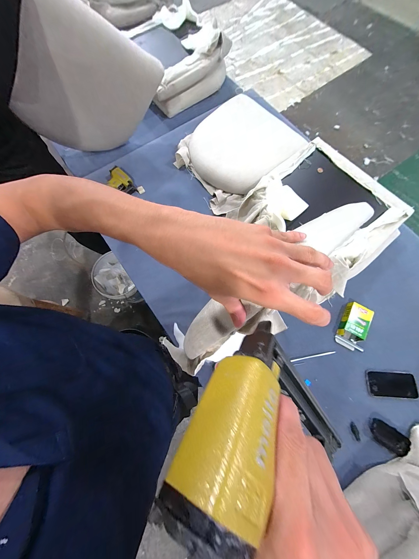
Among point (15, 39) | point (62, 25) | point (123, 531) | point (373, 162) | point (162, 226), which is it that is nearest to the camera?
point (162, 226)

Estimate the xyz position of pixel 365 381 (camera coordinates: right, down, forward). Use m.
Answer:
(0.524, 0.342, 0.642)

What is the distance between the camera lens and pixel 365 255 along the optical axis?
607 millimetres

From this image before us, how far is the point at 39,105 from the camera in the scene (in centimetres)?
64.9

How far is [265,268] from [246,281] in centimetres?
1.8

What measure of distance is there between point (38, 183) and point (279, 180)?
2.287 ft

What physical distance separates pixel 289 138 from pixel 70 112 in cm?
84.0

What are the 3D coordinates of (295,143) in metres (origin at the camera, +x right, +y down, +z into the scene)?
(0.343, -0.540, 0.760)

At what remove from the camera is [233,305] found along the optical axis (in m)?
0.208

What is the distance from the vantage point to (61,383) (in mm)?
210

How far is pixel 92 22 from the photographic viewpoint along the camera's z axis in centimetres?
52.7

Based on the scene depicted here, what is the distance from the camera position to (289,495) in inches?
4.16

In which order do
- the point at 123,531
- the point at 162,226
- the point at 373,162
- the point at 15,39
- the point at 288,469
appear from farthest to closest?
the point at 373,162
the point at 15,39
the point at 123,531
the point at 162,226
the point at 288,469

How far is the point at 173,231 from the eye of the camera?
156 mm

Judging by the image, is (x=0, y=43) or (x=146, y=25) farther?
(x=146, y=25)

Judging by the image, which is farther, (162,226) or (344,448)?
(344,448)

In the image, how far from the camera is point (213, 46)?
0.831m

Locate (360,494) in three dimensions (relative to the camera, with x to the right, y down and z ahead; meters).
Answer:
(0.419, 0.596, 0.529)

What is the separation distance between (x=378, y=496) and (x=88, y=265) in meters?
1.889

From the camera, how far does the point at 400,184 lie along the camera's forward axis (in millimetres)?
1840

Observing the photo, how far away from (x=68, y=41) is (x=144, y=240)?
85.5 centimetres

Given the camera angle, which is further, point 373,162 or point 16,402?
point 373,162

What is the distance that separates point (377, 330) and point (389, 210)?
0.425m
